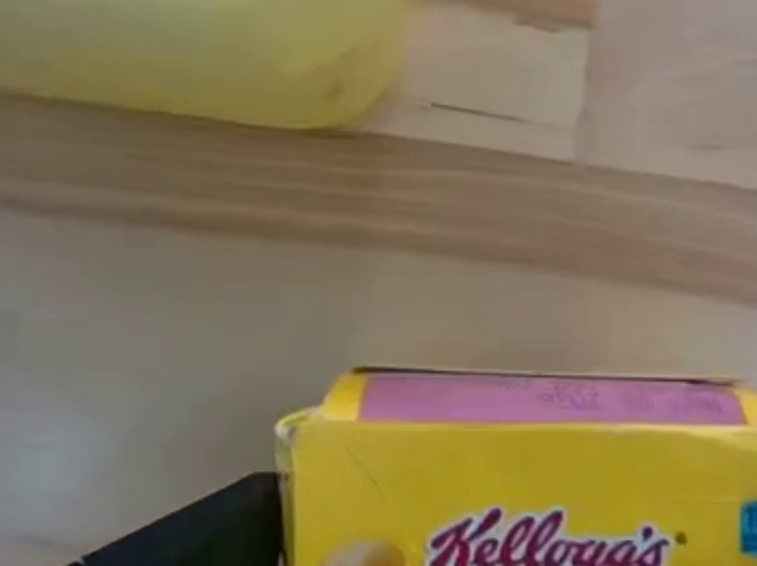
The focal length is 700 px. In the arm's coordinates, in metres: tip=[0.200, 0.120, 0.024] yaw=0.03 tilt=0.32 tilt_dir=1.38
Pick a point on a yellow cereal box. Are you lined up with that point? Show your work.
Yellow cereal box: pixel (543, 526)
Spot straight below the gripper: (535, 505)
Offset right in the picture: about -0.001 m
Offset up in the picture: about 0.000 m
Picture right, in the arm's axes = (cos(yaw), sin(yaw)) = (cos(0.03), sin(0.03)) = (1.000, 0.030)
Picture up, in the arm's axes = (-sin(yaw), cos(yaw)) = (-0.030, 1.000)
Move = offset right * picture right + offset up * picture up = -0.001 * (1.000, 0.030) + 0.000 * (-0.030, 1.000) = (-0.001, 0.000) m
Goal = tip + move = (0.200, 0.120) + (-0.001, 0.000) = (0.199, 0.120) m
Distance to move = sqrt((-0.001)^2 + 0.000^2) = 0.001 m
Lined up (within 0.02 m)? 0.001 < 0.02, so yes
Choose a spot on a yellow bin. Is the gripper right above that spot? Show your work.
Yellow bin: pixel (277, 58)
Spot straight below the gripper: (535, 505)
Offset right in the picture: about -0.044 m
Offset up in the picture: about 0.080 m
Picture right, in the arm's axes = (cos(yaw), sin(yaw)) = (cos(0.03), sin(0.03)) = (1.000, 0.030)
Picture up, in the arm's axes = (-sin(yaw), cos(yaw)) = (-0.030, 1.000)
Move = offset right * picture right + offset up * picture up = -0.044 * (1.000, 0.030) + 0.080 * (-0.030, 1.000) = (-0.046, 0.079) m
Goal = tip + move = (0.200, 0.120) + (-0.046, 0.079) = (0.154, 0.199) m
Distance to move = sqrt((-0.046)^2 + 0.079^2) = 0.091 m
Lined up (within 0.02 m)? 0.091 >= 0.02, so no
